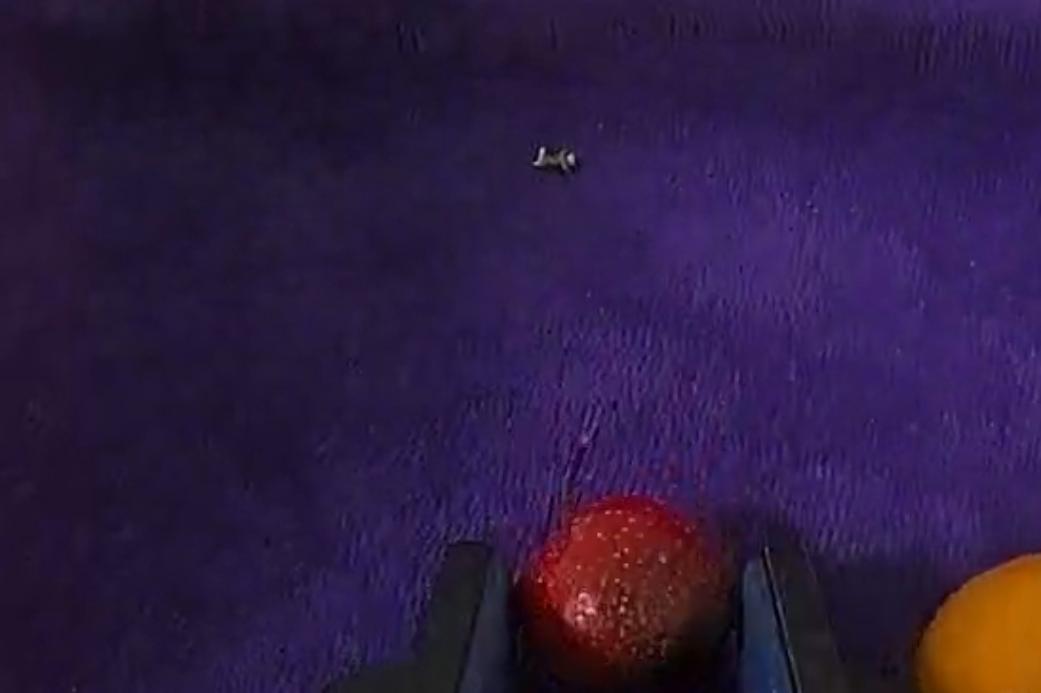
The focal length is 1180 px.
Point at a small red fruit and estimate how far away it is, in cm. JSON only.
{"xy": [630, 589], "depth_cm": 11.4}
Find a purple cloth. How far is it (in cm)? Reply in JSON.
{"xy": [177, 288], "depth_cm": 16.7}
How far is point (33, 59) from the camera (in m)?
0.187
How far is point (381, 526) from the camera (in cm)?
14.2
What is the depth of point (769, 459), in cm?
14.4
